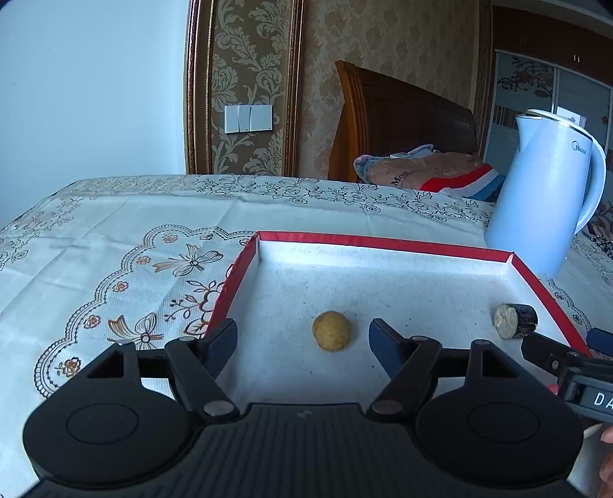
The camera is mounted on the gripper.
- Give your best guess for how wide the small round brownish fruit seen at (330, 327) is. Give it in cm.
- 2.6 centimetres.
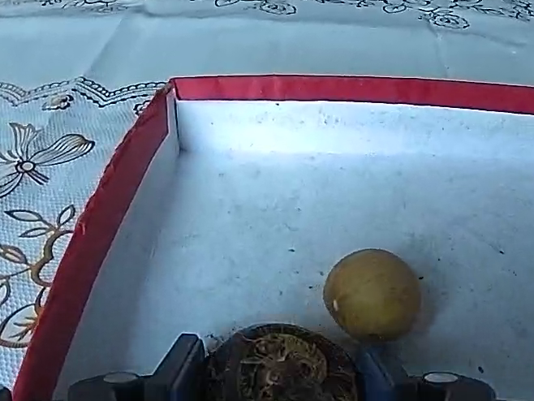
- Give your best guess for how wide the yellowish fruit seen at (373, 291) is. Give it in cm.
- 2.9 centimetres.
